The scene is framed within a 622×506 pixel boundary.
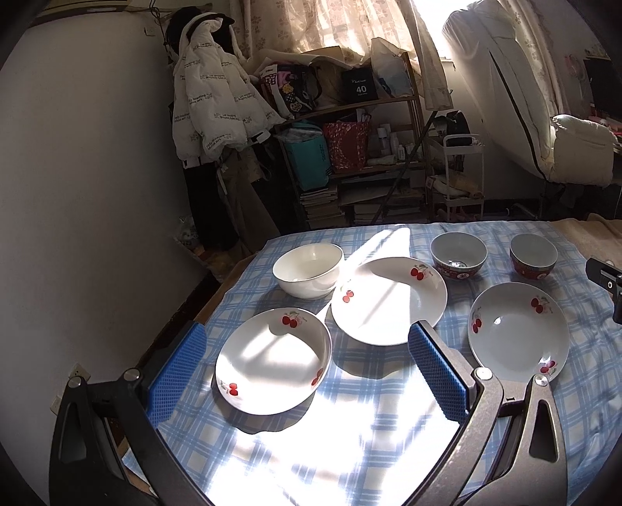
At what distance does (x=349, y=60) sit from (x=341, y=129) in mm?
485

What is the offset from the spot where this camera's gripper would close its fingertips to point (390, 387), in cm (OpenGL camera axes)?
(10.8, -13.9, -13.4)

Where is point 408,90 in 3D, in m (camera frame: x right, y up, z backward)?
(0.451, 0.731, -0.821)

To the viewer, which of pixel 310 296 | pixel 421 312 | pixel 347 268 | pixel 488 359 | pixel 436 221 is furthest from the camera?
pixel 436 221

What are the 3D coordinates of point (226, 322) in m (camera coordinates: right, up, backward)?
(-0.168, -0.143, -0.463)

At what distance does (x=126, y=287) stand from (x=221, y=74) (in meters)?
1.036

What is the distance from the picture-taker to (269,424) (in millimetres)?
256

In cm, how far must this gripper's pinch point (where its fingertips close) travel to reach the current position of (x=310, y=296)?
29.2

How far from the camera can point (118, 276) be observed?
2.775 feet

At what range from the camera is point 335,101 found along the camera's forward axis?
0.967 m

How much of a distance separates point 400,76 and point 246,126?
28.36 inches

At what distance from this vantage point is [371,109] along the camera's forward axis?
3.540 ft

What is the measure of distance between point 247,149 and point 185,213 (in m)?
0.491

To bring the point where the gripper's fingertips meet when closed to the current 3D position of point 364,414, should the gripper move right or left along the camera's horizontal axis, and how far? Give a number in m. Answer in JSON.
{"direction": "right", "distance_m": 0.070}

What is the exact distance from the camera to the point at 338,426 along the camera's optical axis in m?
0.240

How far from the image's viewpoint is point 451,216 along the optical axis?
112.6cm

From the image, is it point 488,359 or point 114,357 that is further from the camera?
point 114,357

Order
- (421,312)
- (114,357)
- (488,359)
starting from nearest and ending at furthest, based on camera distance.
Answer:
(488,359) < (421,312) < (114,357)

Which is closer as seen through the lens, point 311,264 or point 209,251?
point 311,264

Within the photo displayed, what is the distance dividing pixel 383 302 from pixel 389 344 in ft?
0.345

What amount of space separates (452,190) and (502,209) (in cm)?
72.9

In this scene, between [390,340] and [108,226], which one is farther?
[108,226]

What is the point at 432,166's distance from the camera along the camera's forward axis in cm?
103.2

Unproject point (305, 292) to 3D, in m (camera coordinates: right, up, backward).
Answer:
(-0.004, -0.067, -0.412)

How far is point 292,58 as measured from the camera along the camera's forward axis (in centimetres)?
86.1

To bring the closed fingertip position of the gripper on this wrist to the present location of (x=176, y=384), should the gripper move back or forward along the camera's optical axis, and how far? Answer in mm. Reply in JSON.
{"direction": "back", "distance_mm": 57}

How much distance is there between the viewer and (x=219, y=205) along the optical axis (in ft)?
3.567
